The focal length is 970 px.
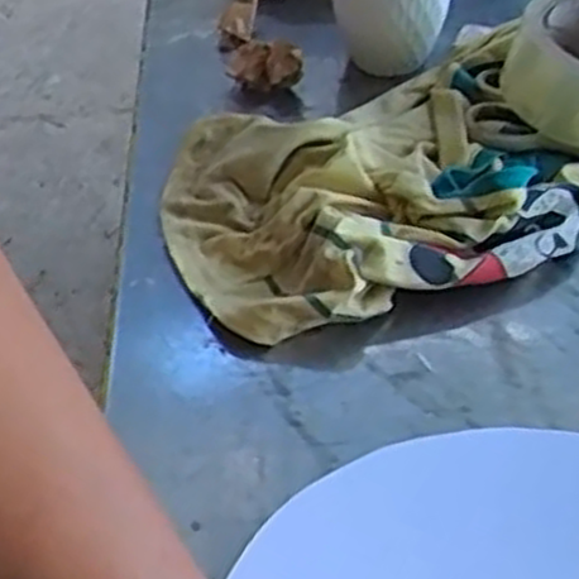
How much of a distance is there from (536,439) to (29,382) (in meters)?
0.267

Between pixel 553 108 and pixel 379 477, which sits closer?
pixel 379 477

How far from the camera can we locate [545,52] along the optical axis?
603 mm

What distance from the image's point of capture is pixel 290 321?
519 millimetres

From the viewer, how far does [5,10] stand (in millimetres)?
2290

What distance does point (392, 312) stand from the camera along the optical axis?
0.542m

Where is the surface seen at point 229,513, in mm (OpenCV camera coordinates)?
(-29, 107, 466)

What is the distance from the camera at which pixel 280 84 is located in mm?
676

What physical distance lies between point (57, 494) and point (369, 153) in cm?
36.0

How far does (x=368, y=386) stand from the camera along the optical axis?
51.3cm

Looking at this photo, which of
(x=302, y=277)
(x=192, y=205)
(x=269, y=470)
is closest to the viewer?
(x=269, y=470)

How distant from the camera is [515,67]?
24.67 inches

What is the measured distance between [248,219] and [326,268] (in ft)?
0.293

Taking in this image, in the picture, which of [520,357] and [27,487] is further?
[520,357]

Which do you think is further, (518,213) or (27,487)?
(518,213)

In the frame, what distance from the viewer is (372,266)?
1.718ft

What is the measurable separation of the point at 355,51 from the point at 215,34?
10.7 centimetres

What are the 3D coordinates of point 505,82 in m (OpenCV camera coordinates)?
(0.139, -0.133, 0.635)

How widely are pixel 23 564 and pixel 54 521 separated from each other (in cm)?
1.5

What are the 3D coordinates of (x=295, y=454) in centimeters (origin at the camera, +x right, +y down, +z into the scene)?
(0.3, 8.2, 48.4)

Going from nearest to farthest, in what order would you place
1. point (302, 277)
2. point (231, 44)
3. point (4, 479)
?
point (4, 479), point (302, 277), point (231, 44)

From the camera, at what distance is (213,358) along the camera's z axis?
0.536 m

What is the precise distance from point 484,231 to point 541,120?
11.7 centimetres
